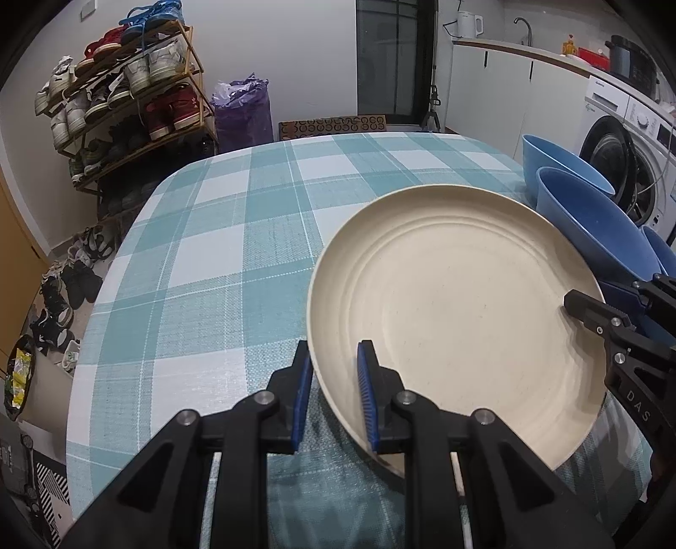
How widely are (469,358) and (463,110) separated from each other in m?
2.026

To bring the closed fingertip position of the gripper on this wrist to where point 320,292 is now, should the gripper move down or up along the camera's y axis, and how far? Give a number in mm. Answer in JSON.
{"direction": "up", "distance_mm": 28}

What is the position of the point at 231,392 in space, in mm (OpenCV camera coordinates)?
(-66, 70, 143)

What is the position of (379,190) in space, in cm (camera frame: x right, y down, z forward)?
(5.2, -10.9, 29.7)

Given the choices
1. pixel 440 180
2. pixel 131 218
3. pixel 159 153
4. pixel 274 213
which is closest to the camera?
pixel 274 213

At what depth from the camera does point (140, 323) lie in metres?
0.177

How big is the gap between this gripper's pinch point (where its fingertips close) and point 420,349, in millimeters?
50

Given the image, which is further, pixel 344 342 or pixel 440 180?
pixel 440 180

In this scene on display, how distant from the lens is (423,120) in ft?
5.326

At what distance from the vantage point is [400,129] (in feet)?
5.629

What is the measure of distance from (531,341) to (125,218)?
140.7 centimetres

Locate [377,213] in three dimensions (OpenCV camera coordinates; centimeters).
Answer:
(2.9, -4.7, 17.7)

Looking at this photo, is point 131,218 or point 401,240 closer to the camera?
point 401,240

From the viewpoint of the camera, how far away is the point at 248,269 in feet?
0.705

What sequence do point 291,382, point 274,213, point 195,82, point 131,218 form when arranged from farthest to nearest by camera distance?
point 131,218
point 195,82
point 274,213
point 291,382

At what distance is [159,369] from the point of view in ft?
0.493

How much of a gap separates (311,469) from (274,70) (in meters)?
1.202

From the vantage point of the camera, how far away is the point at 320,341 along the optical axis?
125mm

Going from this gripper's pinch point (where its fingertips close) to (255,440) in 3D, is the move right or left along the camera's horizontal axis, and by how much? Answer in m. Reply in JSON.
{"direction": "left", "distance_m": 0.021}

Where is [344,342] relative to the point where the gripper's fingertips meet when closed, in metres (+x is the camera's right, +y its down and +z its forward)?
(0.005, -0.001, 0.007)

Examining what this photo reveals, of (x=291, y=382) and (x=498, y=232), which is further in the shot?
(x=498, y=232)

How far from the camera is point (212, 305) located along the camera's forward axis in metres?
0.190

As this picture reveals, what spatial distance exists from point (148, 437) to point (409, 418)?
0.167 m

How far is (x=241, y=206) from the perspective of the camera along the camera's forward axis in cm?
28.4

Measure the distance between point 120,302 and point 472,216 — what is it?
0.333 m

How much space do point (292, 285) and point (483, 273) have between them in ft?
0.475

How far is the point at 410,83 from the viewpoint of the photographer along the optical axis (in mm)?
1454
